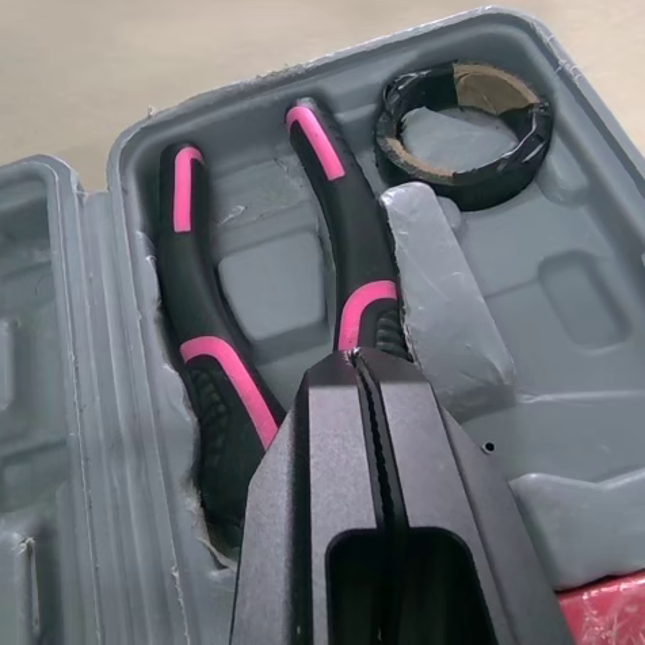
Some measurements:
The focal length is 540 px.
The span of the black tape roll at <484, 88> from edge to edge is 43 millimetres.
